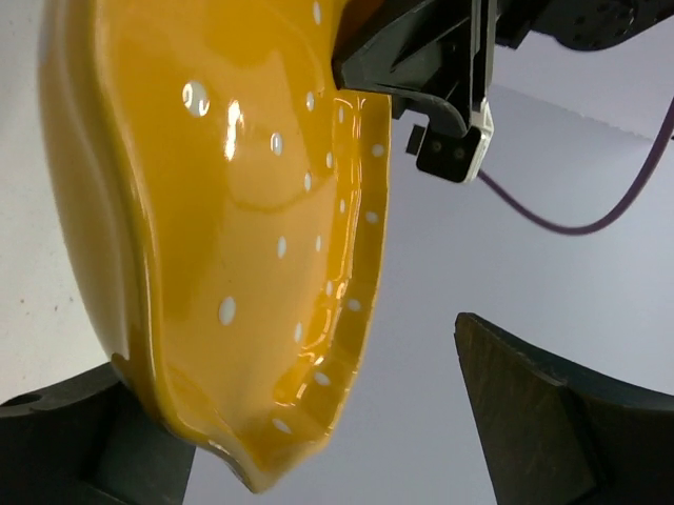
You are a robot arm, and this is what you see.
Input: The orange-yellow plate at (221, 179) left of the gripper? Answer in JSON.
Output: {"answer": true}
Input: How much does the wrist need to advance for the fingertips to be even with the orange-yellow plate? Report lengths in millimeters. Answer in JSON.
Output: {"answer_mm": 6}
